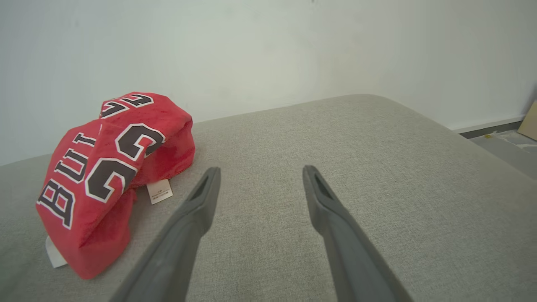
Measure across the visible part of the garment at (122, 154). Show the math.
Actual size ≈ 18.4 cm
Edge pixels: (53, 243), (168, 98)
Size in pixels = sqrt((168 - 53)^2 + (243 - 98)^2) = 185 px
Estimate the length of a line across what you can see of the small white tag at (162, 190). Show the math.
Actual size ≈ 2.7 cm
Edge pixels: (148, 194), (170, 188)
Size in pixels = sqrt((170 - 148)^2 + (194 - 188)^2) = 23 px
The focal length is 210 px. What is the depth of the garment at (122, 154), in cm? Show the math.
Depth = focal length * actual size / size in pixels = 210 * 18.4 / 185 = 20.9 cm
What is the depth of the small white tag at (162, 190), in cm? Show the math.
Depth = focal length * actual size / size in pixels = 210 * 2.7 / 23 = 24.7 cm
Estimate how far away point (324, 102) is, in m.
0.464
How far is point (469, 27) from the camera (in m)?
0.551
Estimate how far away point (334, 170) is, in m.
0.258
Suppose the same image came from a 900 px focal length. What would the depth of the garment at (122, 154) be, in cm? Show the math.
Depth = focal length * actual size / size in pixels = 900 * 18.4 / 185 = 89.5 cm
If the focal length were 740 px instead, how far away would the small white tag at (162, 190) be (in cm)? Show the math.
Depth = focal length * actual size / size in pixels = 740 * 2.7 / 23 = 86.9 cm
